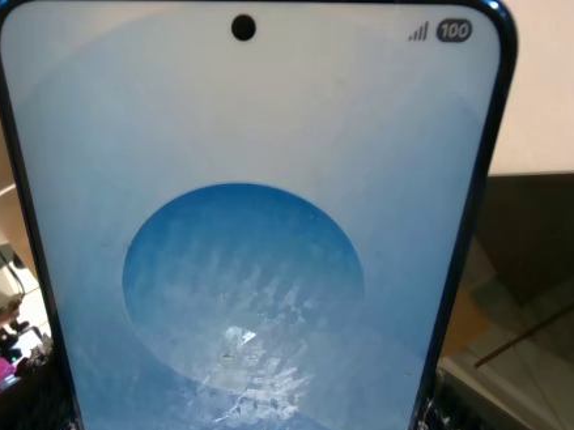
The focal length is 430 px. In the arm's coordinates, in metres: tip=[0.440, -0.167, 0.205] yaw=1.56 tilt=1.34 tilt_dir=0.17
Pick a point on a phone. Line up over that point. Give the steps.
Phone: at (251, 139)
Spot straight below the gripper: (246, 385)
Error right in the picture ≈ 0.032 m
Error up in the picture ≈ 0.018 m
Picture right, in the arm's axes = (cos(yaw), sin(yaw)) = (cos(1.56), sin(1.56)) = (0.011, 1.000)
Picture up, in the arm's axes = (-sin(yaw), cos(yaw)) = (-1.000, 0.011)
Move = error right × picture right + error up × picture up = 0.032 × (0.011, 1.000) + 0.018 × (-1.000, 0.011) = (-0.018, 0.032) m
Goal = tip + move = (0.440, -0.167) + (-0.018, 0.032) = (0.422, -0.135) m
Distance to move = √((-0.018)² + 0.032²) = 0.037 m
Lined up before the move (within 0.02 m)? 0.037 ≥ 0.02, so no
